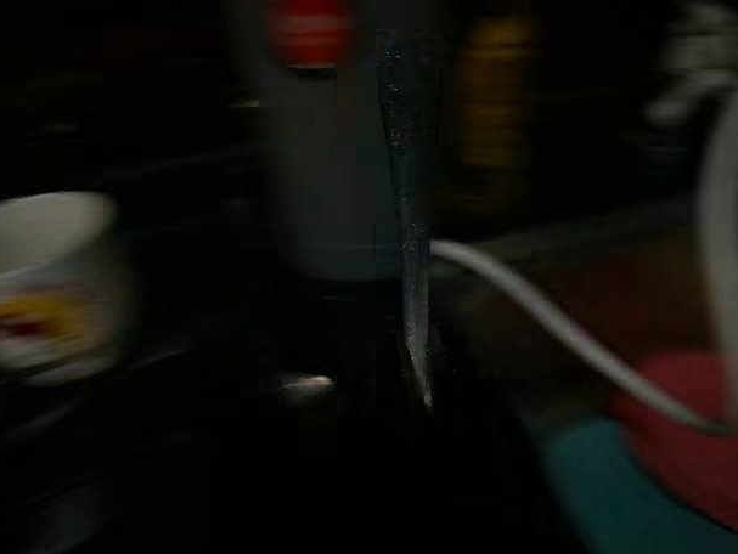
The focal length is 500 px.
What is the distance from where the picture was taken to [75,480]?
0.24 meters

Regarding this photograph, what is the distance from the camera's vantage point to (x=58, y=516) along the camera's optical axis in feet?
0.73

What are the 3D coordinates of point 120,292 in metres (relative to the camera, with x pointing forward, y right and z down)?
(0.283, -0.142, 0.009)

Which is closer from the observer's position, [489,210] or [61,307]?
[61,307]

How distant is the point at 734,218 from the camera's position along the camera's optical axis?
250mm

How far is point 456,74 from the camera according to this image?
0.33 meters

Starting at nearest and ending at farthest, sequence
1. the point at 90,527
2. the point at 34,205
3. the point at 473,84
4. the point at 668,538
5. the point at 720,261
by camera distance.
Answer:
the point at 90,527 < the point at 720,261 < the point at 34,205 < the point at 473,84 < the point at 668,538

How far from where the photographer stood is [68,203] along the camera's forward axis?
0.980 ft

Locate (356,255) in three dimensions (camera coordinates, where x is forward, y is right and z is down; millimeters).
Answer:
(325, -8, -14)

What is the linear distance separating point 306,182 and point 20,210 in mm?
170

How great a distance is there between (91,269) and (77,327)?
1.34 inches

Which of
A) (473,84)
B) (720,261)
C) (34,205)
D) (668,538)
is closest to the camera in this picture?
(720,261)

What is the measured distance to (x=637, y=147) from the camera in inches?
17.62

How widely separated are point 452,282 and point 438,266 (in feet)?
0.05

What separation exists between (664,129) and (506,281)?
0.22 m

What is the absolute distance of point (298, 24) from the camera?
0.770 feet

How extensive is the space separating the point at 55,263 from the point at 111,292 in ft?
0.11

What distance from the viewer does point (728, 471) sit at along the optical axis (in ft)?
1.33

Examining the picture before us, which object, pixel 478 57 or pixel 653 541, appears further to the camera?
pixel 653 541

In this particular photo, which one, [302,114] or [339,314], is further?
[339,314]

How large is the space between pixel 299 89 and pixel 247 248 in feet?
0.52

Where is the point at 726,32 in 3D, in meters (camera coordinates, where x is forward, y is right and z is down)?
(0.363, 0.268, -0.184)

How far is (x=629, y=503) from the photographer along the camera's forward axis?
0.41 meters
